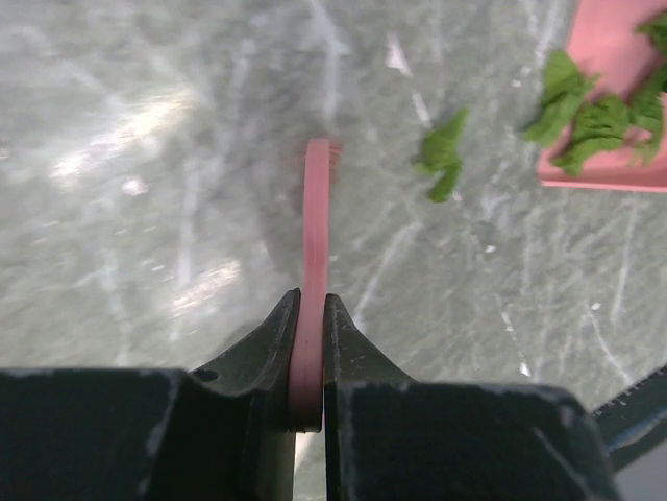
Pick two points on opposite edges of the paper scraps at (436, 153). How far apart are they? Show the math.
Physical size ≈ 2.8 cm
Opposite edges: (421, 151), (459, 156)
Apparent size = √((459 − 421)² + (156 − 151)²) = 38 px
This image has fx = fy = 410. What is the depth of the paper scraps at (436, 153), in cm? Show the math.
Depth = focal length × physical size ÷ apparent size = 410 × 2.8 ÷ 38 = 30.2 cm
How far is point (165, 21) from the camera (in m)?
0.215
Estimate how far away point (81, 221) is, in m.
0.240
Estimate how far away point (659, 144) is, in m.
0.305
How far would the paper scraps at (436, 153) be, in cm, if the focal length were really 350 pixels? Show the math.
Depth = focal length × physical size ÷ apparent size = 350 × 2.8 ÷ 38 = 25.8 cm
